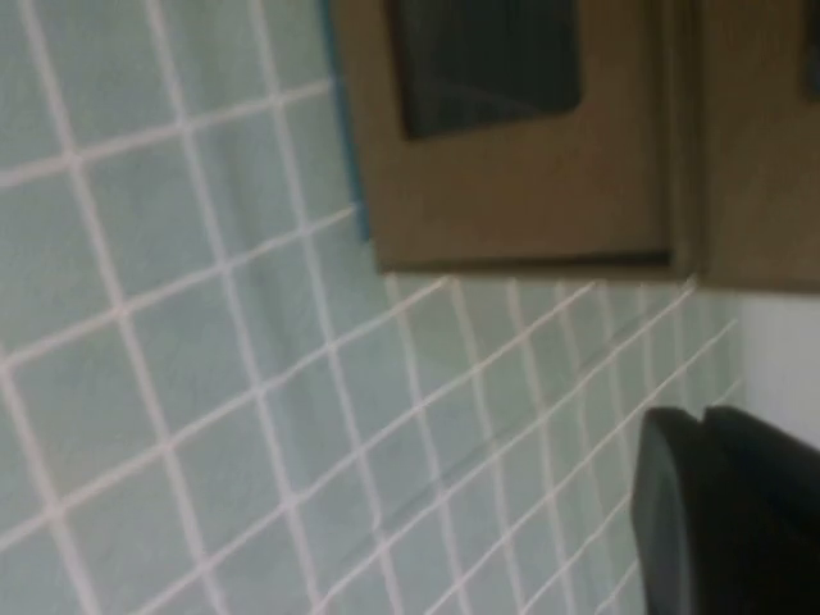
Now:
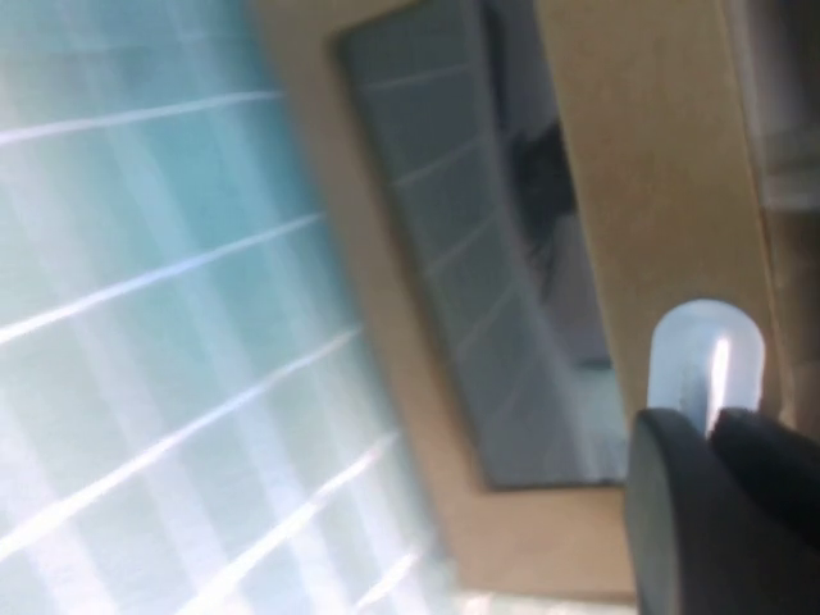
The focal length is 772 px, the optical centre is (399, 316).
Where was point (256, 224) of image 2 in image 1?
out of view
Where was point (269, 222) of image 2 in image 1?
out of view
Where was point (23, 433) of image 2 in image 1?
out of view
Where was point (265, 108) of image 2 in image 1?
out of view
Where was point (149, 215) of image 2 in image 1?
out of view
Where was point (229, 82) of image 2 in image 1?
out of view
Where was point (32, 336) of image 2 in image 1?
out of view
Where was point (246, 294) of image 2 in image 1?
out of view
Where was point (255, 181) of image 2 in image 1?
out of view
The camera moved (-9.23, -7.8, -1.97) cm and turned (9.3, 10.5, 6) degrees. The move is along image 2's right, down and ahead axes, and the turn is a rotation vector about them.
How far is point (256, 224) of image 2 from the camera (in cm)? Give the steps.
Same point in image 1: out of view, so can't triangulate
Depth ≈ 29.1 cm
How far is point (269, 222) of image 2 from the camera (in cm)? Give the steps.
Same point in image 1: out of view, so can't triangulate
Depth ≈ 29.7 cm
